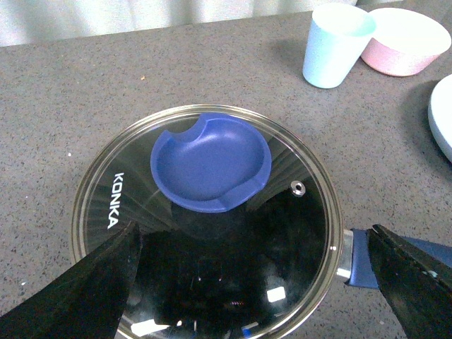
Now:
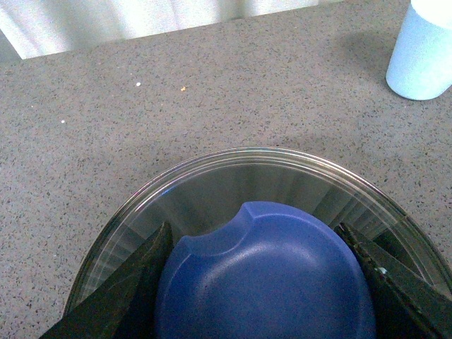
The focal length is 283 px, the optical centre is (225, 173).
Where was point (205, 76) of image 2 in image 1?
[161, 69]
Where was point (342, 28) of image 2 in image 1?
[271, 36]
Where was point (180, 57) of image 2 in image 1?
[138, 53]
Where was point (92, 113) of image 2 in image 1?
[59, 97]
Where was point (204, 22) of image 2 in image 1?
[158, 25]
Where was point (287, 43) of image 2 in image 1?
[228, 45]
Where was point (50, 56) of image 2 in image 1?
[10, 47]
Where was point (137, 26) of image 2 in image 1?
[96, 25]
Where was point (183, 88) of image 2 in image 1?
[142, 78]
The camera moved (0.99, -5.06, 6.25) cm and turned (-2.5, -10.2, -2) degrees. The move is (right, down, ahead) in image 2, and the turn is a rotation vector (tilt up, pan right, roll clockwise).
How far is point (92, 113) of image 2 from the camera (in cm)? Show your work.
Same point in image 1: (59, 97)
Lens distortion: small
With the camera's turn undone = (59, 97) rotated by (2.5, 10.2, 2) degrees = (122, 86)
Disparity in x = 122 - 92 = 30 px
Pixels from centre = 122 - 225 = -103 px
Depth = (focal length × move right - pixels from centre × move ahead) / disparity = (283 × 0.99 - (-103) × 6.25) / 30 = (280.17 - (-643.75)) / 30 = 923.92 / 30 = 30.8 cm
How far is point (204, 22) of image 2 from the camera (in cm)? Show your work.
Same point in image 1: (158, 25)
Lens distortion: small
With the camera's turn undone = (158, 25) rotated by (2.5, 10.2, 2) degrees = (214, 11)
Disparity in y = 11 - 22 = -11 px
Pixels from centre = 11 - 173 = -162 px
Depth = (focal length × move down - pixels from centre × move ahead) / disparity = (283 × (-5.06) - (-162) × 6.25) / (-11) = (-1431.98 - (-1012.5)) / (-11) = -419.48 / (-11) = 38.1 cm
